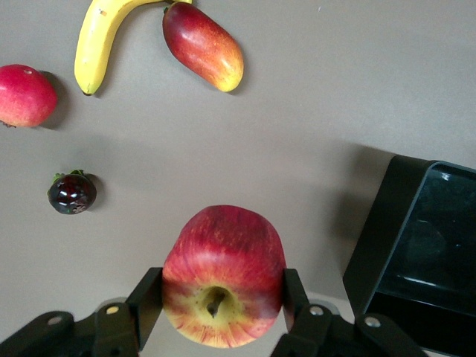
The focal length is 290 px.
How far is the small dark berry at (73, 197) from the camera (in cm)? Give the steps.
Physical size ≈ 5.8 cm
Endpoints: (67, 174), (77, 213)
Apparent size = sqrt((77 - 67)^2 + (213 - 174)^2) = 40 px
Depth = focal length * physical size / apparent size = 290 * 5.8 / 40 = 42.0 cm
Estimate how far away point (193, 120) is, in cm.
41.5
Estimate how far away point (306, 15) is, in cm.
37.3
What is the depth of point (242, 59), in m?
0.361
